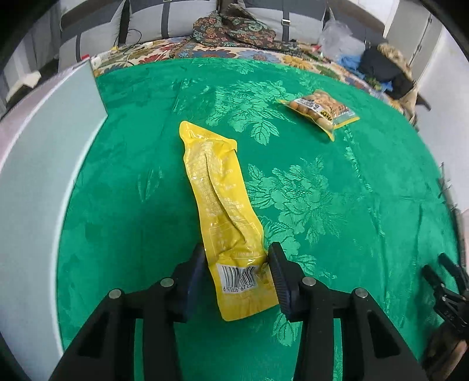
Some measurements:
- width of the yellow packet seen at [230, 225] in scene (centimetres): 3.9
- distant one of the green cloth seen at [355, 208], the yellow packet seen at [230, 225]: green cloth
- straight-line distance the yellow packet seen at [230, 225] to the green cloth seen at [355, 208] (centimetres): 14.2
